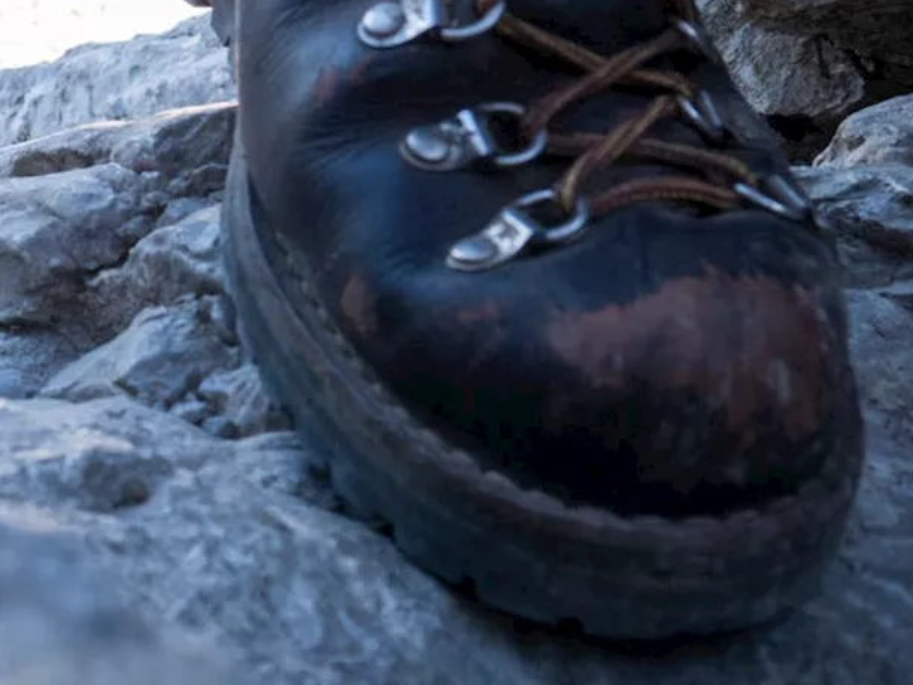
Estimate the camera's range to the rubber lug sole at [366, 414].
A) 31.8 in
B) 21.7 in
B
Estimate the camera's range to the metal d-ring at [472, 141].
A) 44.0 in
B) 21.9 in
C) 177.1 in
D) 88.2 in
B
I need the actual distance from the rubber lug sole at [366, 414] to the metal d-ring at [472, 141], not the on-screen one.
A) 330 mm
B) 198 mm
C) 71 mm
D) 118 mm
C
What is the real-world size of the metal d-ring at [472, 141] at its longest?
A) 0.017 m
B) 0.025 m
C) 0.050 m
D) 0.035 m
D
